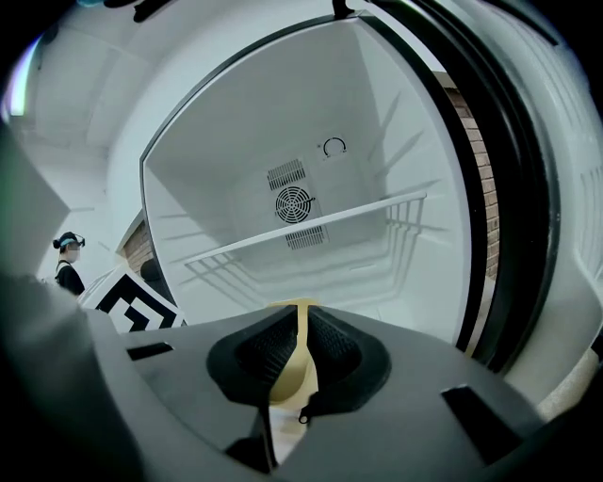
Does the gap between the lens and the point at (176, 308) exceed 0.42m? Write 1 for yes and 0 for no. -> 0
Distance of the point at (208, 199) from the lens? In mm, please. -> I'd say 304mm.
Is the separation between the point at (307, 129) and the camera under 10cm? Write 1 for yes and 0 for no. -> 0
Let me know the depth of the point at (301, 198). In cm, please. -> 31.4cm.
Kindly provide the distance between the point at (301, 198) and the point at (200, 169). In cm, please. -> Just about 23.8cm.
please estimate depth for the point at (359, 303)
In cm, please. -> It's about 32.2cm away.
